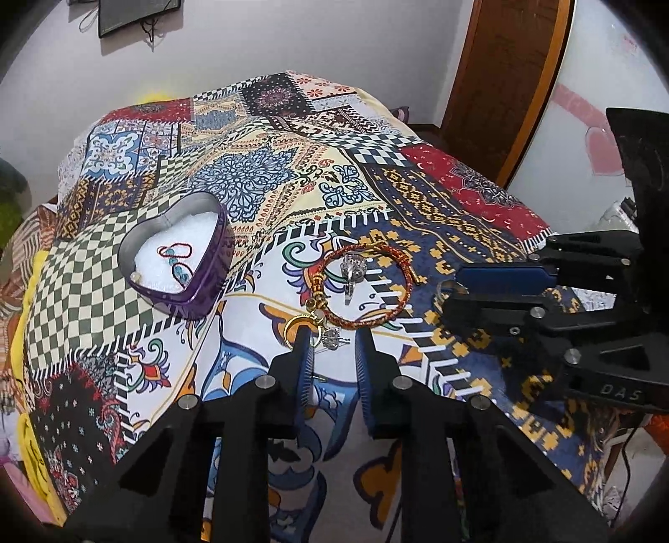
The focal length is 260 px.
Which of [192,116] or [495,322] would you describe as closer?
[495,322]

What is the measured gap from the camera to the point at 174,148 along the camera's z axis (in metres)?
0.37

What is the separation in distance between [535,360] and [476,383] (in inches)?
1.42

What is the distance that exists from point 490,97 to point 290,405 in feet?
6.73

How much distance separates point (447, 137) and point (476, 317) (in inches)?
86.24

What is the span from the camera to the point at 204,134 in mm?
425

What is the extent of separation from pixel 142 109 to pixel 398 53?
157.9 cm

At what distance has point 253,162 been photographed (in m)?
0.26

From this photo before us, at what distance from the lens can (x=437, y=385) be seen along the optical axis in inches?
4.22

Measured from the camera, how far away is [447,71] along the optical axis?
1.46m

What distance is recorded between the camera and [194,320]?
16.3 cm

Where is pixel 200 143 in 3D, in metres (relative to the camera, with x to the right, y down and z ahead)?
(-0.253, -0.236, 0.395)

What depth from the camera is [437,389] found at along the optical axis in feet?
0.35

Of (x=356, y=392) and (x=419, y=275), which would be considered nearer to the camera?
(x=356, y=392)

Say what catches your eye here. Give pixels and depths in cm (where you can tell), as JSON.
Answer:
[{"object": "silver stone ring", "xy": [353, 270]}, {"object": "red braided bracelet", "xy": [368, 288]}, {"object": "purple heart-shaped tin", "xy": [178, 261], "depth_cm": 16.2}, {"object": "wooden door", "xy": [506, 79], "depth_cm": 107.3}, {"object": "sparkly stud earring", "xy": [333, 336], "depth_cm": 13.0}, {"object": "gold hoop", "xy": [298, 330]}]

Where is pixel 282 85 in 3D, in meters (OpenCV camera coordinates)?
(-0.142, -0.494, 0.553)

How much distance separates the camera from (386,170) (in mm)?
259

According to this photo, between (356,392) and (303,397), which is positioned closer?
(303,397)
